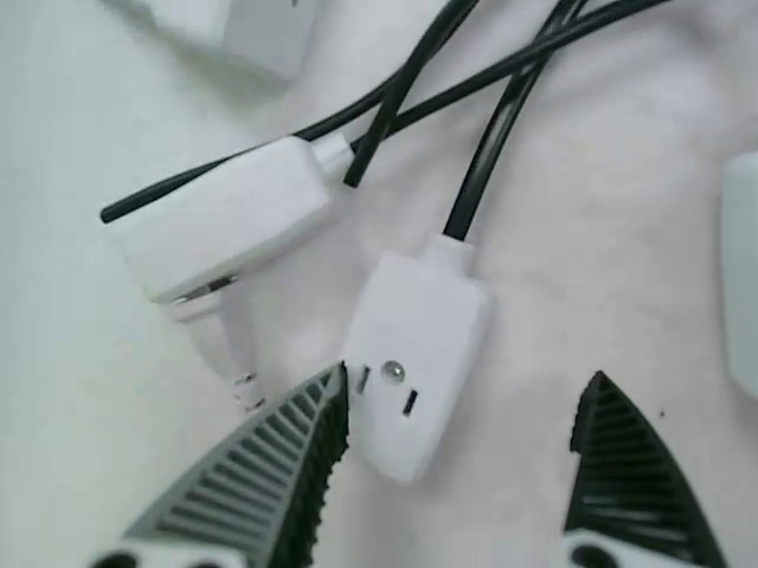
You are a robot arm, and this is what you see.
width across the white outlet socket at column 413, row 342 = 3 centimeters
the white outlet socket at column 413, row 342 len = 5 centimeters
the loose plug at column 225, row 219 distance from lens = 12 centimeters
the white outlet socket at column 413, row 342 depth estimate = 12 centimeters
